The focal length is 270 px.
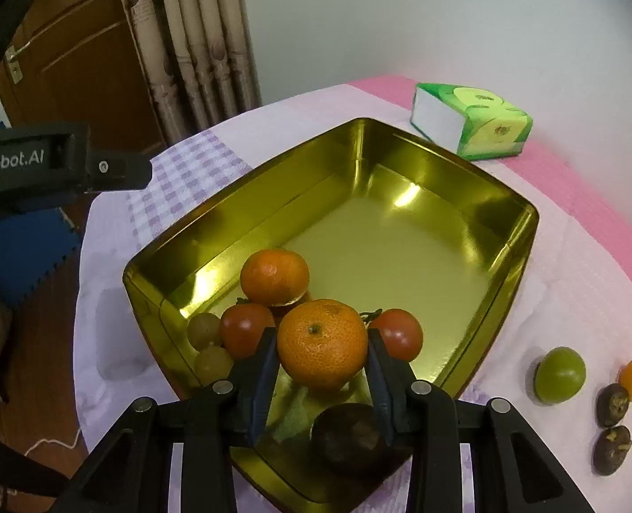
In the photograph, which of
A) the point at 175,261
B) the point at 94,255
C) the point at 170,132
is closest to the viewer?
the point at 175,261

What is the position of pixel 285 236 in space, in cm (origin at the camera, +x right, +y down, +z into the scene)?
(-2.3, -1.6, 20.8)

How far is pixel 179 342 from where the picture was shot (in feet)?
0.52

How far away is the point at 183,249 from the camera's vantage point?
0.560ft

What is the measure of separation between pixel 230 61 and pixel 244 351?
1082mm

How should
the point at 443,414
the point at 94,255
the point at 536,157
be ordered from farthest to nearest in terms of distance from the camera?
the point at 536,157 > the point at 94,255 > the point at 443,414

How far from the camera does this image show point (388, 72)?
1.571 feet

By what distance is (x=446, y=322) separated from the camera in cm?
15.9

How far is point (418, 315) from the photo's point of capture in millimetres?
164

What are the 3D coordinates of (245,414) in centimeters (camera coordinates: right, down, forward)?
(-2.0, 4.5, 6.7)

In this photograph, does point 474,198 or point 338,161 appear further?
point 338,161

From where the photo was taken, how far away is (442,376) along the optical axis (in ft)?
0.46

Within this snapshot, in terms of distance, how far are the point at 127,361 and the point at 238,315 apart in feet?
0.34

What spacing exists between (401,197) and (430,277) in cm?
8.1

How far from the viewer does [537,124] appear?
0.29 metres

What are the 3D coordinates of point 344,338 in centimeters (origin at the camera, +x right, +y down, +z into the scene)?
(1.0, 3.0, 9.8)

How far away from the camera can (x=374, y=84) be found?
41.6cm

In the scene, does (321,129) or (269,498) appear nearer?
(269,498)

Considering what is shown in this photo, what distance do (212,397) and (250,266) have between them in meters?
0.09

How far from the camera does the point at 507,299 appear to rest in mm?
120

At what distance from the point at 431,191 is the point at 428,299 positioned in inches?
4.22

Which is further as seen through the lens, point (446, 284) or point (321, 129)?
point (321, 129)

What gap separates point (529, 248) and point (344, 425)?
0.474 ft
